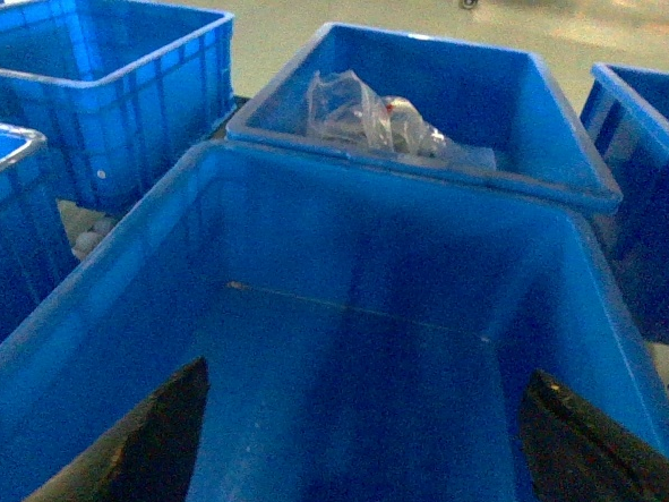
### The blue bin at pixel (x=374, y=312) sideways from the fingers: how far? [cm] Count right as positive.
+4.4

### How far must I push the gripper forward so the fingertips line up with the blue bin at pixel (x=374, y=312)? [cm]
31.5

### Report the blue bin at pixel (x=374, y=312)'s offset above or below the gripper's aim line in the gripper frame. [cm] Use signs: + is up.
-19.6

